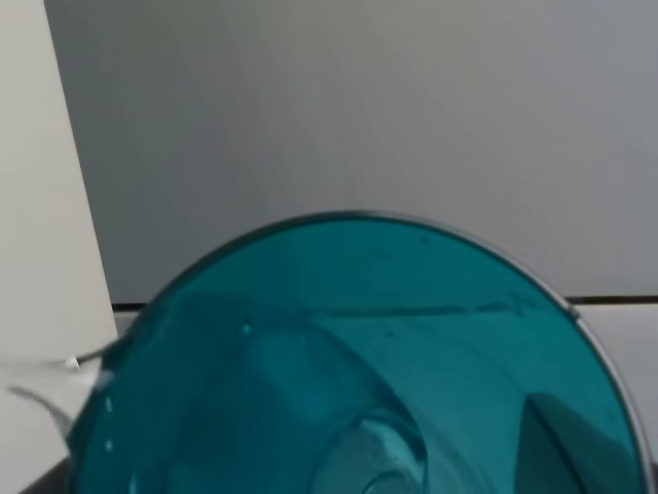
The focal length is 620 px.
- Estimate depth: point column 534, row 215.
(1) 67.7 centimetres (2) 124.0 centimetres (3) 37.0 centimetres
- (3)
- Depth of point column 242, row 83 from the viewer?
(1) 21.7 centimetres (2) 148.4 centimetres (3) 78.2 centimetres (4) 41.2 centimetres
- (4)
- How much distance separates the camera from point column 358, row 35?
(1) 37.9 centimetres (2) 63.0 centimetres
- (1)
- What depth does the camera see point column 514, row 71 at?
(1) 17.2 centimetres (2) 35.4 centimetres
- (2)
- Point column 601, row 454 or point column 537, row 70: which one is farther away from the camera?
(1) point column 601, row 454 (2) point column 537, row 70
- (2)
- What's the distance from my viewpoint to point column 582, row 56?
(1) 16.9 centimetres (2) 34.1 centimetres (3) 8.4 centimetres (4) 68.7 centimetres
- (2)
